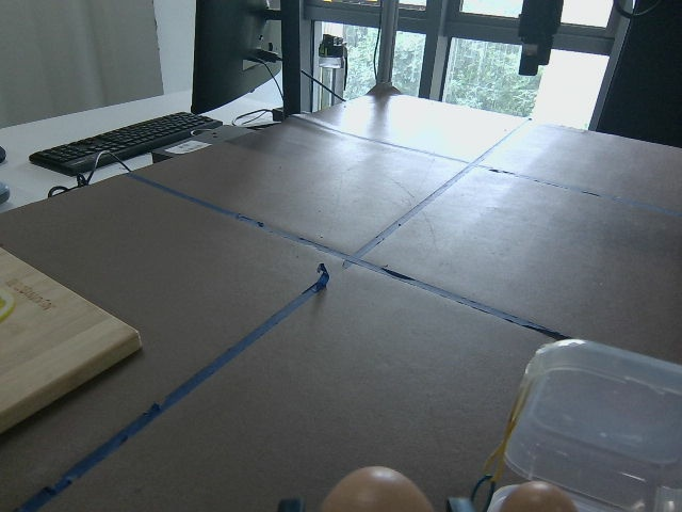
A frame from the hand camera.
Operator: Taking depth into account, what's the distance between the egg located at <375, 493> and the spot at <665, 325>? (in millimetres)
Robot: 438mm.
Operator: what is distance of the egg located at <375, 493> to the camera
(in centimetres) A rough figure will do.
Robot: 17cm.
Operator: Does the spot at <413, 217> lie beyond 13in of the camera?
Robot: Yes.
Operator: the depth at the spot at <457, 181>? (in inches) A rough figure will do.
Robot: 31in.
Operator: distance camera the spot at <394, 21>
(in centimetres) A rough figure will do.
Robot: 121cm.
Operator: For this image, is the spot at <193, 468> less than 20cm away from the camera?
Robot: No.
